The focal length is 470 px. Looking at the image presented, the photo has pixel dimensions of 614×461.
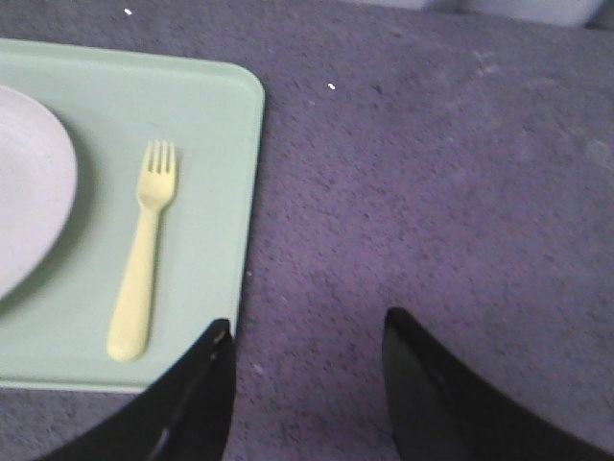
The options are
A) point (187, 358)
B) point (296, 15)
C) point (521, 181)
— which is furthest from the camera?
point (296, 15)

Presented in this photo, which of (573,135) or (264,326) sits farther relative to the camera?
(573,135)

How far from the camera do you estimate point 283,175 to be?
36.9cm

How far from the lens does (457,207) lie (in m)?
0.371

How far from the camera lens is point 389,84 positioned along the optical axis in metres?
0.427

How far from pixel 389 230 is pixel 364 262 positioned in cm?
3.5

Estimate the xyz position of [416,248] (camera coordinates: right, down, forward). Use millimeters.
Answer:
(84, 21, 350)

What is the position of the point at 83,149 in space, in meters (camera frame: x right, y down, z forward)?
(-0.166, -0.053, 0.358)

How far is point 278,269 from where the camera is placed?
33.1cm

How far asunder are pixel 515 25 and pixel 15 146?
468 millimetres

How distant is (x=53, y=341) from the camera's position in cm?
29.0

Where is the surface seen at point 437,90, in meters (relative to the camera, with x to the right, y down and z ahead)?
(0.121, -0.116, 0.429)

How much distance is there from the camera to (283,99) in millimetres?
405

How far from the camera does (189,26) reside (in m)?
0.432

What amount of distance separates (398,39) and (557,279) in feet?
0.847

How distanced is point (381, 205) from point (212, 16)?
24.1cm

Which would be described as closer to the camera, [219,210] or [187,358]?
[187,358]

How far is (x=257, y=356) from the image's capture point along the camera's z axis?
301 millimetres

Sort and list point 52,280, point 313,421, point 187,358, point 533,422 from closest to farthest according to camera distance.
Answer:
point 533,422, point 187,358, point 313,421, point 52,280

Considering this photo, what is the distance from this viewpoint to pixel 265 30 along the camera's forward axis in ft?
1.448

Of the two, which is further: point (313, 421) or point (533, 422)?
point (313, 421)

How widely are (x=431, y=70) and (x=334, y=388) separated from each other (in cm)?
29.9

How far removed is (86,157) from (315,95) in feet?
0.625
